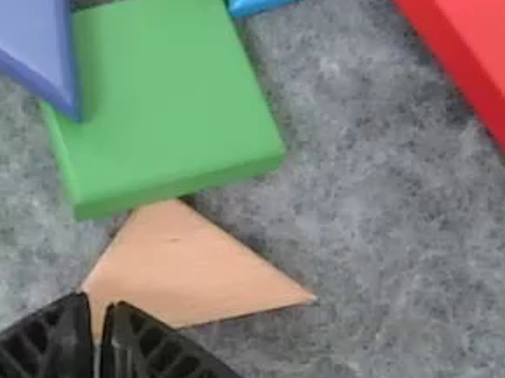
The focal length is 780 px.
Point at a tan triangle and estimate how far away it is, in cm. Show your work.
Position in the image: (171, 265)
Opposite edges: (181, 202), (204, 323)
Span in the image = sqrt((204 - 181)^2 + (323 - 202)^2) = 123 px
Physical span: about 2.0 cm
Distance = focal length * physical span / span in the image = 780 * 2.0 / 123 = 12.7 cm
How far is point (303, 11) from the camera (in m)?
0.146
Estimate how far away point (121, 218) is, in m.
0.137
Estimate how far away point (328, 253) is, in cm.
14.1
